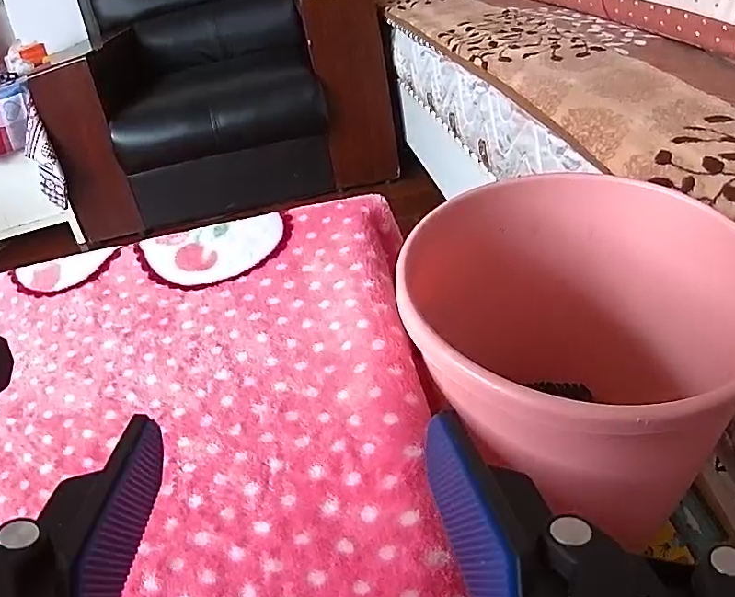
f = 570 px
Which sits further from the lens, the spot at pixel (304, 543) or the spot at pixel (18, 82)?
spot at pixel (18, 82)
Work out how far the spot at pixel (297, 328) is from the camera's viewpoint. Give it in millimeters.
331
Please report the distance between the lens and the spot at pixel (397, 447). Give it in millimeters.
243
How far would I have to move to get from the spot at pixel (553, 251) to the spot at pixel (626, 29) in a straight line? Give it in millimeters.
574
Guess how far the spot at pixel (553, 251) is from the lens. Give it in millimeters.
396
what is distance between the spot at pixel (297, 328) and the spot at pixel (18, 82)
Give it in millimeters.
1395
